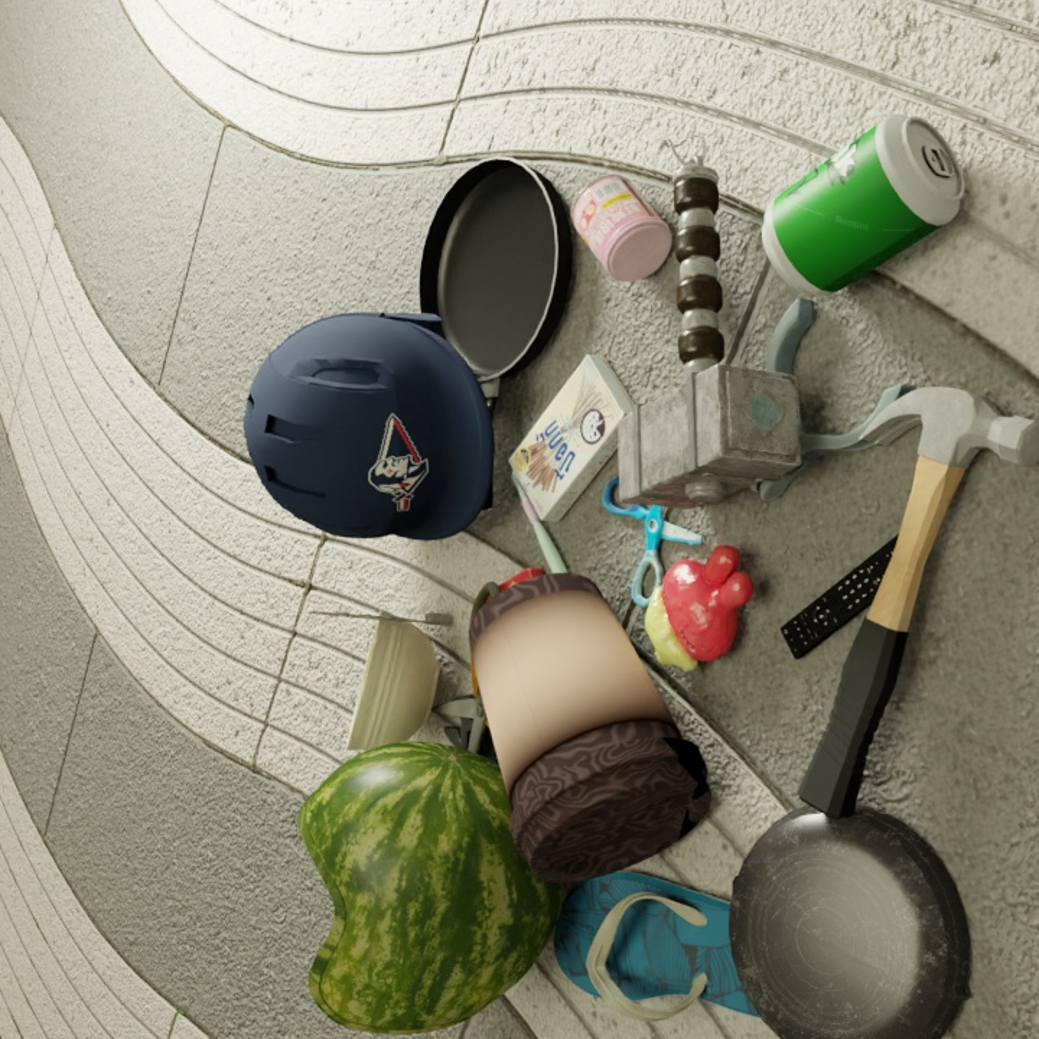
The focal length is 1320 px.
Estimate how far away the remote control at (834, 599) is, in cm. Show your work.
Edges: (781, 633), (897, 541)
Real span across the view ≈ 11.6 cm
Apparent span = √((897 − 781)² + (633 − 541)²) = 148 px
Distance = focal length × real span ÷ apparent span = 1320 × 11.6 ÷ 148 = 103.5 cm
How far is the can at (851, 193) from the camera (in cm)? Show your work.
Edges: (773, 267), (950, 148)
Real span across the view ≈ 16.1 cm
Apparent span = √((950 − 773)² + (267 − 148)²) = 213 px
Distance = focal length × real span ÷ apparent span = 1320 × 16.1 ÷ 213 = 99.8 cm
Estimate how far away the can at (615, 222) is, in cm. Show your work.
Edges: (582, 190), (658, 271)
Real span across the view ≈ 10.0 cm
Apparent span = √((658 − 582)² + (271 − 190)²) = 111 px
Distance = focal length × real span ÷ apparent span = 1320 × 10.0 ÷ 111 = 118.9 cm
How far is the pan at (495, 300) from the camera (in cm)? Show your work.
Edges: (490, 159), (490, 409)
Real span across the view ≈ 25.3 cm
Apparent span = 409 − 159 = 250 px
Distance = focal length × real span ÷ apparent span = 1320 × 25.3 ÷ 250 = 133.6 cm
